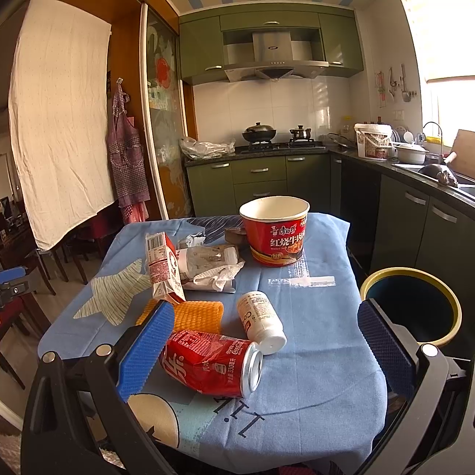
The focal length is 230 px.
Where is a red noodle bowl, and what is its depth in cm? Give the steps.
Position in the image: (276, 232)
Endpoints: (245, 231), (305, 231)
Apparent span = 305 - 245 = 60 px
True span ~ 11.0 cm
Depth = focal length * true span / apparent span = 230 * 11.0 / 60 = 42.2 cm
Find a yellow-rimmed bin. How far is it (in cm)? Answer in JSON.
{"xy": [411, 303], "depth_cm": 43.6}
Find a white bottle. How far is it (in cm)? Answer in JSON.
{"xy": [261, 322], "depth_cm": 25.5}
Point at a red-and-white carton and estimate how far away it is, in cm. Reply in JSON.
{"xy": [163, 267], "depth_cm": 31.1}
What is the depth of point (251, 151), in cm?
186.4
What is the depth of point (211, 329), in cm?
28.7
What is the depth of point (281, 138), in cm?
219.1
